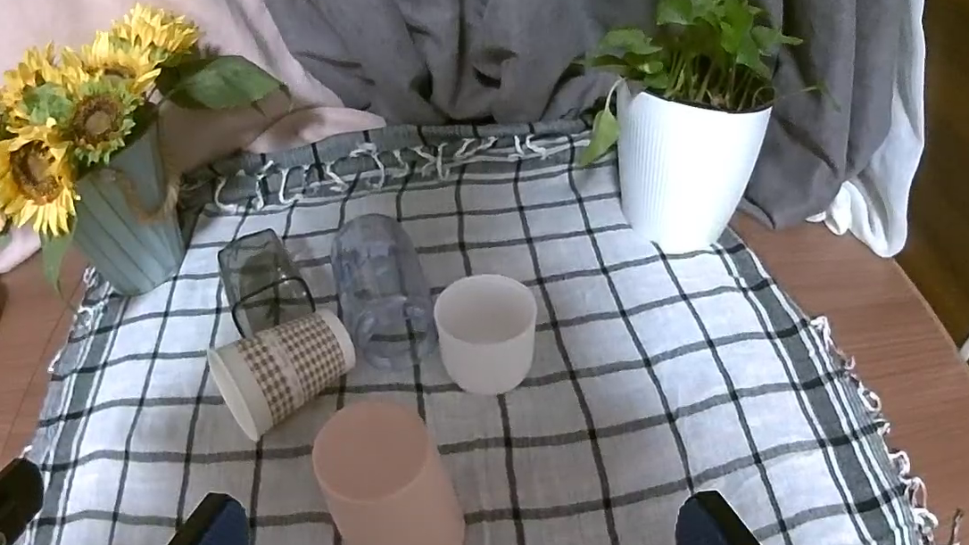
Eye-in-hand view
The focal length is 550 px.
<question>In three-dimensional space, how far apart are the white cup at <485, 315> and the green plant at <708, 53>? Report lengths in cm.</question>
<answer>I get 28.9 cm.</answer>
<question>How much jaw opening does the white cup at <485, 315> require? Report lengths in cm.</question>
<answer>That'd be about 6.1 cm.</answer>
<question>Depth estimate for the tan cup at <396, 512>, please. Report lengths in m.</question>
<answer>I'd estimate 0.240 m.</answer>
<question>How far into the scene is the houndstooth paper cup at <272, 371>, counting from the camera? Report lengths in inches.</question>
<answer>It's about 13.5 in away.</answer>
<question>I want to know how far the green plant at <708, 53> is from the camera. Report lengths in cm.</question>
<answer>Roughly 37.2 cm.</answer>
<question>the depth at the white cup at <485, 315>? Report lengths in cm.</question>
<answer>35.5 cm from the camera.</answer>
